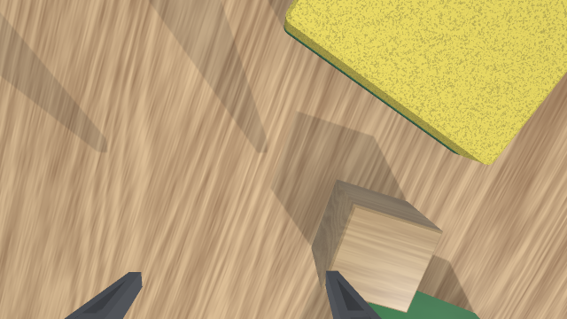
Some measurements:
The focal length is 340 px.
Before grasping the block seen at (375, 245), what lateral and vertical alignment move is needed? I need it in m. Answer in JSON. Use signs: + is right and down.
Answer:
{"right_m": 0.059, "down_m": -0.009}
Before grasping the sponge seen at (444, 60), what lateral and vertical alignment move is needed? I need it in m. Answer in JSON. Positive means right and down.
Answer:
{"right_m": 0.088, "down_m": -0.086}
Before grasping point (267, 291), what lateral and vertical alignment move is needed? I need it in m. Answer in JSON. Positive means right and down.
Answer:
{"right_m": 0.012, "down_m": 0.040}
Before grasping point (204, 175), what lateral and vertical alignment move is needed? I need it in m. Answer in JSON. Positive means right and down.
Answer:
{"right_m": -0.021, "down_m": -0.029}
